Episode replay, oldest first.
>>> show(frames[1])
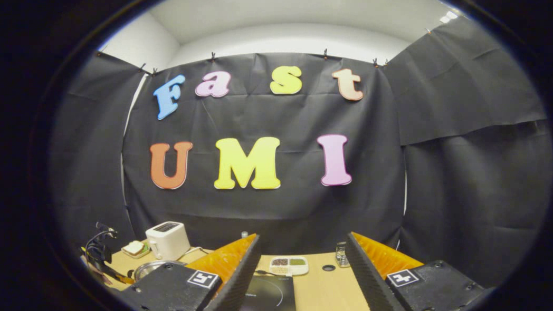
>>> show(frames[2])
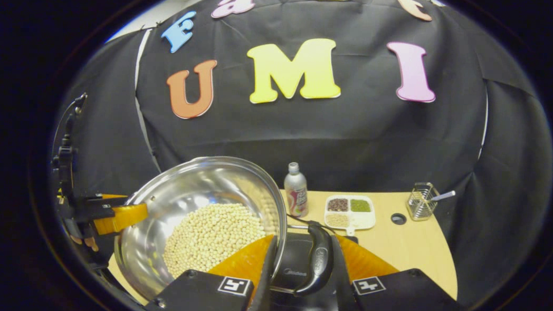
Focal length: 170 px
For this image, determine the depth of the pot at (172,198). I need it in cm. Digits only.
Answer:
25.6
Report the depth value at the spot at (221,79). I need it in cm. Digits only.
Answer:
66.8
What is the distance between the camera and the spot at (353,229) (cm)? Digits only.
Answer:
39.3
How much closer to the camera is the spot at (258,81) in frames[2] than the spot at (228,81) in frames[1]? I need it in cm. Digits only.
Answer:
37.2
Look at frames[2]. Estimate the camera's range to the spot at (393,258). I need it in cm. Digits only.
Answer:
26.5
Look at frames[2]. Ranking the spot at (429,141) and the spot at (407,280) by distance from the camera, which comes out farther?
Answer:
spot at (429,141)
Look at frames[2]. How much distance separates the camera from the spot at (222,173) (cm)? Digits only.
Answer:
26.2
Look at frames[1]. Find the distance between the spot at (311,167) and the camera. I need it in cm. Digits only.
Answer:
87.4
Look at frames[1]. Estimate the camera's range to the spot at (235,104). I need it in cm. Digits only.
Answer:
99.2
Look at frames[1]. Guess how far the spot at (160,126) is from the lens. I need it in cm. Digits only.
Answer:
89.5
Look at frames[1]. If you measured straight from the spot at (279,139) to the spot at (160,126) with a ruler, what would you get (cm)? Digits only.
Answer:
78.9
